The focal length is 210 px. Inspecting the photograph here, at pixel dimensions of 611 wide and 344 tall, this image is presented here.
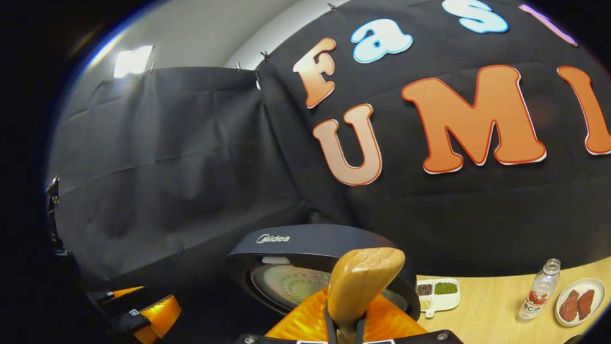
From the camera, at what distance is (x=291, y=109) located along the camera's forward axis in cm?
86.5

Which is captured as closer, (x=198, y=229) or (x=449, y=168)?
(x=449, y=168)

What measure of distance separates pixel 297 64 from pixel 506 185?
36.19 inches

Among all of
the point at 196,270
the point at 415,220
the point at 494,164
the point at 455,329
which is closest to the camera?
the point at 455,329

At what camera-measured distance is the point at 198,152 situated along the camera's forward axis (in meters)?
0.824

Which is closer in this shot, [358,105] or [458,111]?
[458,111]

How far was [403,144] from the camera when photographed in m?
0.546

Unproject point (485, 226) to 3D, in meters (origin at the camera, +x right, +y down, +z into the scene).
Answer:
(0.509, 0.163, 0.389)

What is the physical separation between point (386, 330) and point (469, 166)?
54.3 centimetres

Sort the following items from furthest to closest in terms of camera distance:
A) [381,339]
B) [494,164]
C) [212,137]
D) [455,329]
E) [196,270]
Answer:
[212,137] > [196,270] > [494,164] > [455,329] > [381,339]

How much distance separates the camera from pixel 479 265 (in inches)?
15.61

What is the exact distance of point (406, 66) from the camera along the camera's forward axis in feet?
1.567

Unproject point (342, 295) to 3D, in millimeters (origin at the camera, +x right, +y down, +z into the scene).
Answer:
(15, 66, 79)

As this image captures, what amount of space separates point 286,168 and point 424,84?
0.715 meters

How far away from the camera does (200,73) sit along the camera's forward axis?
2.953 ft

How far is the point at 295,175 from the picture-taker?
90.5 cm

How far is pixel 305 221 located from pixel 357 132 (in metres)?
0.517

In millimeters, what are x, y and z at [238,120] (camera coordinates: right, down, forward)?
(-340, -293, 952)

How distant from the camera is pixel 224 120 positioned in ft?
3.039

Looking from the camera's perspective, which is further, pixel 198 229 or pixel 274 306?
pixel 198 229

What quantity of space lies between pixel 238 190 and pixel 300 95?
539 millimetres

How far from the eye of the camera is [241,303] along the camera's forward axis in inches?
30.72

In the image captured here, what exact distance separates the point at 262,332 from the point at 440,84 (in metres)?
1.439
